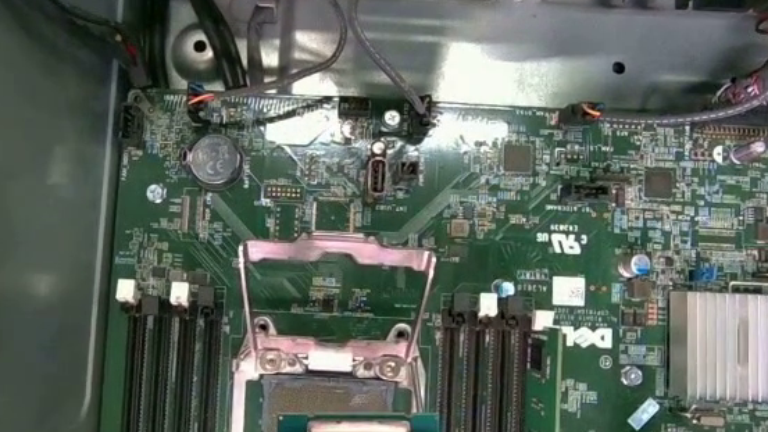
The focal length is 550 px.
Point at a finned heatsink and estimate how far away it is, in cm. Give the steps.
Pixel: (721, 342)
Edges: (718, 293), (718, 400)
Size in the image = 400 − 293 = 107 px
Physical size ≈ 4.0 cm
Distance = focal length × physical size / size in the image = 550 × 4.0 / 107 = 20.6 cm
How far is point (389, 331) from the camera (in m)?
0.22
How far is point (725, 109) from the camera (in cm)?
20.7
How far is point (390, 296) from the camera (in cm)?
22.0
